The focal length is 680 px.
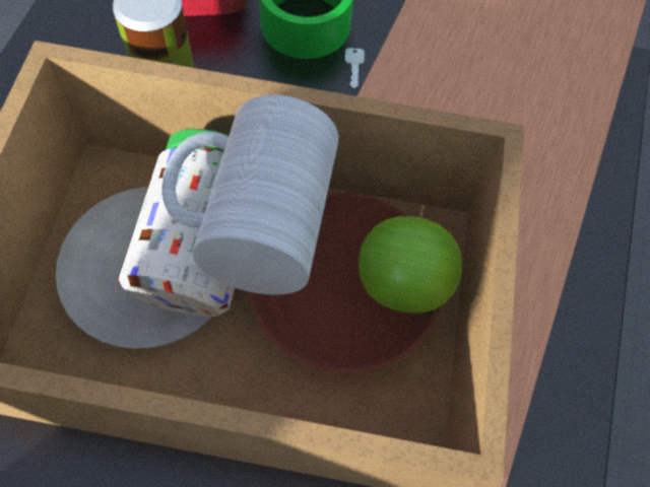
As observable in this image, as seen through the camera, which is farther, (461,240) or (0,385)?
(461,240)

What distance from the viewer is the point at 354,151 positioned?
55.9cm

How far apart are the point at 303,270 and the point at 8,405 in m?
0.229

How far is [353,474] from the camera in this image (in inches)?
18.52

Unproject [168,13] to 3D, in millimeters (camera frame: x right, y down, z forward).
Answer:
(-121, -178, 528)

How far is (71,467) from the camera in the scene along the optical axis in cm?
50.6

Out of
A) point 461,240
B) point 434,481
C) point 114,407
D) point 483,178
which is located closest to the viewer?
point 114,407

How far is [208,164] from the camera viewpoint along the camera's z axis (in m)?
0.499

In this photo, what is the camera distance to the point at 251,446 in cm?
44.4

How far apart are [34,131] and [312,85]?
267mm

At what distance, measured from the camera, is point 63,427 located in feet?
1.700

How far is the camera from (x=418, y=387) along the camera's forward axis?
1.772 feet

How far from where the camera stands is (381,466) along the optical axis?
420 millimetres

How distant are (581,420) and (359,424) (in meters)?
0.177

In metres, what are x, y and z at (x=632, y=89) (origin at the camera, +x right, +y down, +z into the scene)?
(0.310, -0.155, 0.688)

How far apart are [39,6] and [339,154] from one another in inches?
14.73
